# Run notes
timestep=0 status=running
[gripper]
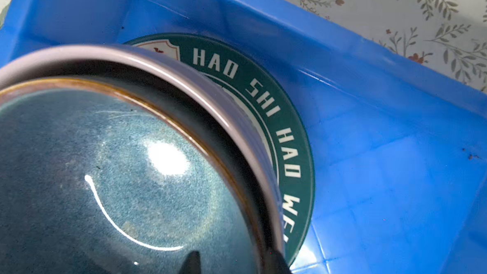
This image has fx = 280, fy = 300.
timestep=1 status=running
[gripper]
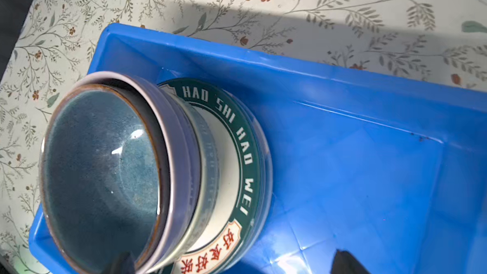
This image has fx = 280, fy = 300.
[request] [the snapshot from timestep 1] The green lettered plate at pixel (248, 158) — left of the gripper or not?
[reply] no
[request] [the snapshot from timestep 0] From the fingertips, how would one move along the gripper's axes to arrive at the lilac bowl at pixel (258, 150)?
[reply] 1 cm to the right, 3 cm up and 3 cm forward in the gripper frame.
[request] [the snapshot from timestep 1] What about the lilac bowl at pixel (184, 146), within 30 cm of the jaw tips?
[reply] yes
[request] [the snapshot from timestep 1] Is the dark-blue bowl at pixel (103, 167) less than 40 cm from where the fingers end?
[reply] yes
